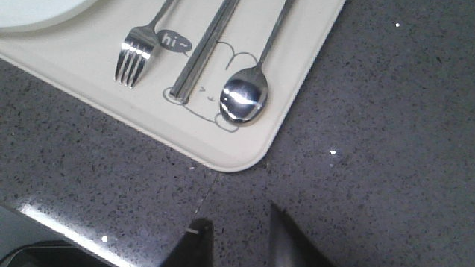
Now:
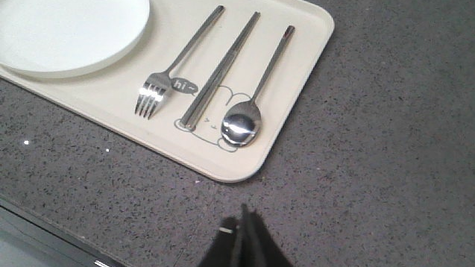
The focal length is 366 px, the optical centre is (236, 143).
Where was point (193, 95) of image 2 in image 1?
[186, 55]
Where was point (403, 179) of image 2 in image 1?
[430, 165]
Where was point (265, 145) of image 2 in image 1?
[272, 123]
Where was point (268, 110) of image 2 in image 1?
[277, 75]
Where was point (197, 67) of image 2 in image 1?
[190, 15]
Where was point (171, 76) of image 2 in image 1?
[157, 29]
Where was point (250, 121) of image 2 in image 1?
[255, 92]
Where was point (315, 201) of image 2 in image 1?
[326, 193]
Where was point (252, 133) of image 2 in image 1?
[256, 107]
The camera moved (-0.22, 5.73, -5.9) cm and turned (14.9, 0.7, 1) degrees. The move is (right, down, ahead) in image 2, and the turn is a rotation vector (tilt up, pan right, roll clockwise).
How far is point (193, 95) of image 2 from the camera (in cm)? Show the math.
Match in image 1: (186, 55)
Lens distortion: small
Corrected for the turn = (186, 55) rotated by (-14.9, -0.7, -1) degrees = (182, 153)
Shift in y = 153 - 95 = 58 px
Pixels from centre = 153 - 143 = 10 px
Depth = (focal length · move down - pixels from centre · move ahead) / shift = (366 · 5.73 - 10 · (-5.9)) / 58 = (2097.18 - (-59)) / 58 = 2156.18 / 58 = 37.2 cm
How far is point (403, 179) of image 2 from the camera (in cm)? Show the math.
Match in image 1: (430, 165)
Lens distortion: small
Corrected for the turn = (430, 165) rotated by (-14.9, -0.7, -1) degrees = (435, 260)
Shift in y = 260 - 179 = 81 px
Pixels from centre = 260 - 143 = 117 px
Depth = (focal length · move down - pixels from centre · move ahead) / shift = (366 · 5.73 - 117 · (-5.9)) / 81 = (2097.18 - (-690.3)) / 81 = 2787.48 / 81 = 34.4 cm
